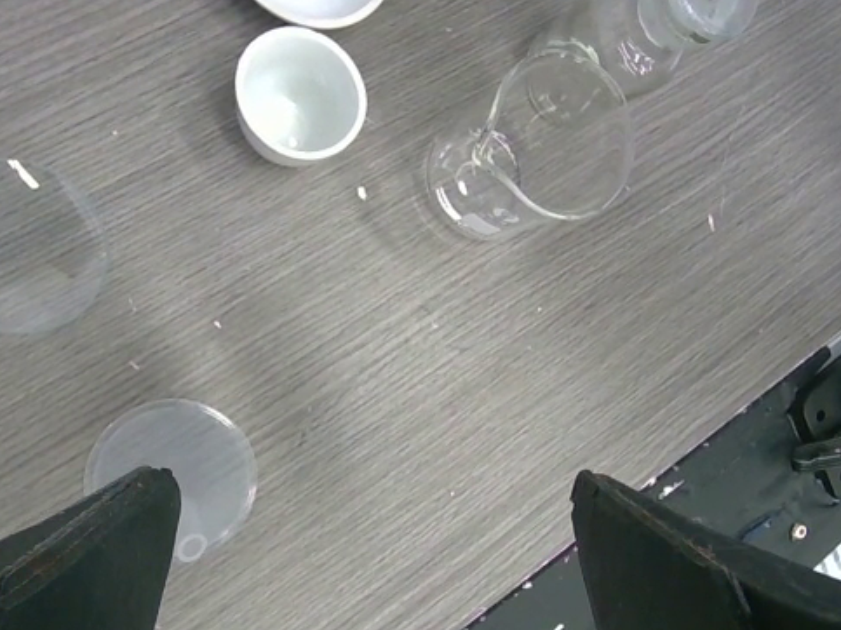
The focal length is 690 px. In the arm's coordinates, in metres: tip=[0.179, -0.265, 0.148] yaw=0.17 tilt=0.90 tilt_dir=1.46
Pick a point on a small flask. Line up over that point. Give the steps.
Small flask: pixel (638, 25)
Going straight down, the gripper lands at: (264, 439)
Error right in the picture: about 0.122 m
Error up in the picture: about 0.153 m
Picture right, in the arm's axes = (cos(yaw), sin(yaw)) = (cos(0.17), sin(0.17)) = (0.986, 0.169)
Picture up, in the arm's axes = (-sin(yaw), cos(yaw)) = (-0.169, 0.986)
Move = error right * picture right + error up * picture up = 0.122 * (0.986, 0.169) + 0.153 * (-0.169, 0.986) = (0.094, 0.171) m
Goal = tip + move = (0.179, -0.265) + (0.094, 0.171) = (0.273, -0.094) m
Distance to move = sqrt(0.094^2 + 0.171^2) = 0.195 m
Lined up before the move (within 0.02 m)? 0.195 >= 0.02, so no
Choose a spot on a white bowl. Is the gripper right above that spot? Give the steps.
White bowl: pixel (296, 84)
Going straight down, the gripper lands at: (264, 439)
Error right in the picture: about 0.007 m
Error up in the picture: about 0.133 m
Picture right, in the arm's axes = (cos(yaw), sin(yaw)) = (cos(0.17), sin(0.17)) = (0.986, 0.169)
Picture up, in the arm's axes = (-sin(yaw), cos(yaw)) = (-0.169, 0.986)
Move = error right * picture right + error up * picture up = 0.007 * (0.986, 0.169) + 0.133 * (-0.169, 0.986) = (-0.016, 0.132) m
Goal = tip + move = (0.179, -0.265) + (-0.016, 0.132) = (0.163, -0.133) m
Distance to move = sqrt((-0.016)^2 + 0.132^2) = 0.133 m
Lined up (within 0.02 m)? 0.133 >= 0.02, so no
